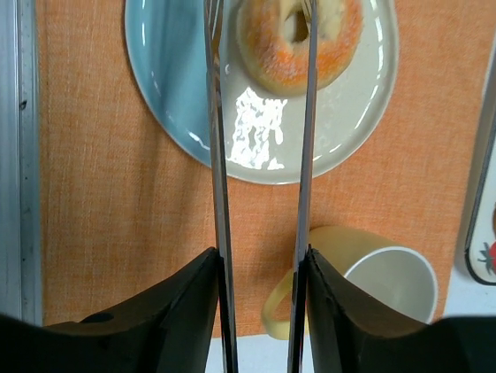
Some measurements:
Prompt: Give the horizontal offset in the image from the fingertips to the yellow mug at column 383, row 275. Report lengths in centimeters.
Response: right 8.5 cm

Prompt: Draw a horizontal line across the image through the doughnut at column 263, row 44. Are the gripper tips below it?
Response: yes

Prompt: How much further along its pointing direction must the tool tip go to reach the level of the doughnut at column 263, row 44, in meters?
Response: roughly 0.155 m

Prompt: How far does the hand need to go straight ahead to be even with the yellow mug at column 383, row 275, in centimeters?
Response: roughly 4.8 cm

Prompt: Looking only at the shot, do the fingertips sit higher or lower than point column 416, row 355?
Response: higher

